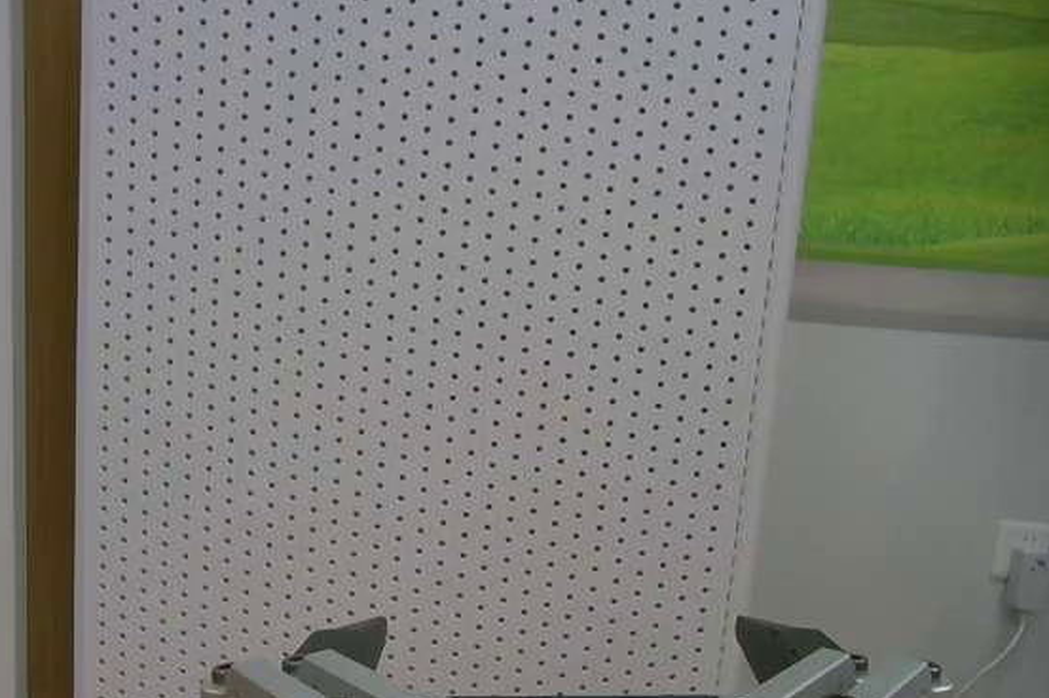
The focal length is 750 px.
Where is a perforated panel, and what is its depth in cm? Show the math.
Pixel: (425, 372)
Endpoints: (80, 449), (754, 449)
Apparent span = 754 - 80 = 674 px
Actual span ≈ 51.9 cm
Depth = focal length · actual span / apparent span = 750 · 51.9 / 674 = 57.8 cm
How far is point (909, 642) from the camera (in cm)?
107.6
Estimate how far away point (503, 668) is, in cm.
58.0
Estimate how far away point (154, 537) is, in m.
0.588
